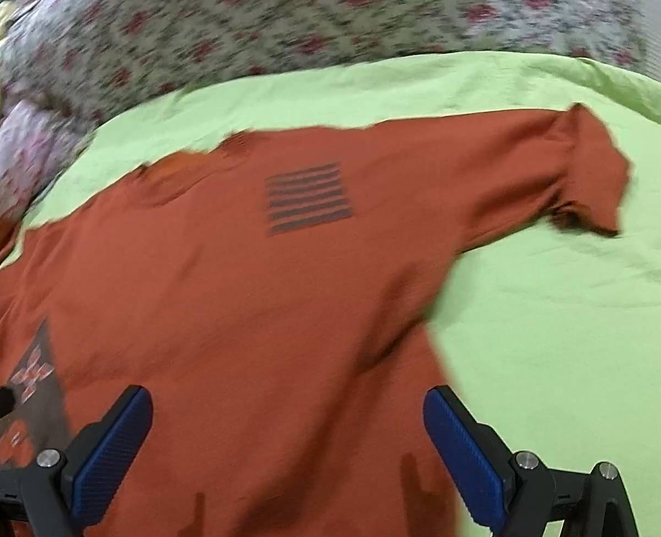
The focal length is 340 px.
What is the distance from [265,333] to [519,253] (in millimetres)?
195

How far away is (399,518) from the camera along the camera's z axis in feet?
0.442

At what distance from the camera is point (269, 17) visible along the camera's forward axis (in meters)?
0.377

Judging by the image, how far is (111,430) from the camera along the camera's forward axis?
0.235ft

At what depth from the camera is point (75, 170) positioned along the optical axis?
0.453 m

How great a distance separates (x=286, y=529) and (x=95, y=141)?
648mm

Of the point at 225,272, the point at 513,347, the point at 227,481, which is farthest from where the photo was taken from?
the point at 225,272

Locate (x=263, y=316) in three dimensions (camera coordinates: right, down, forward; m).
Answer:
(-0.047, 0.033, 0.230)

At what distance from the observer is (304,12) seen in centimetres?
36.9

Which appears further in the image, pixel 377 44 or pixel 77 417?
pixel 377 44

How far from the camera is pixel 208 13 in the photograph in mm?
368

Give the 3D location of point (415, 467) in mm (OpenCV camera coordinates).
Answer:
(47, 102, 151)

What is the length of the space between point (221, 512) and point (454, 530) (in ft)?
0.417

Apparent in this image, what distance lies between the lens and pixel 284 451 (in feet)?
0.548

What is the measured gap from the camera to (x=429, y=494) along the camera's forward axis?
0.462ft

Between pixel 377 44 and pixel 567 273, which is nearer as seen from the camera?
pixel 567 273

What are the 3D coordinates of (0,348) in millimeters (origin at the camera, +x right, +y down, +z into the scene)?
(-358, 81, 230)

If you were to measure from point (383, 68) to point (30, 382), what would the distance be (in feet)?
1.832

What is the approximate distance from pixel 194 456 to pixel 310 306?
12.5 cm

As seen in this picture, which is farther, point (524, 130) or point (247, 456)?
point (524, 130)

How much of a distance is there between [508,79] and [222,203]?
1.293 feet

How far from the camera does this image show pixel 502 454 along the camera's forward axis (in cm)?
7.0

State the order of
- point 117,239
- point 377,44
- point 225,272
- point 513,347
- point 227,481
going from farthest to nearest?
point 377,44 → point 117,239 → point 225,272 → point 513,347 → point 227,481
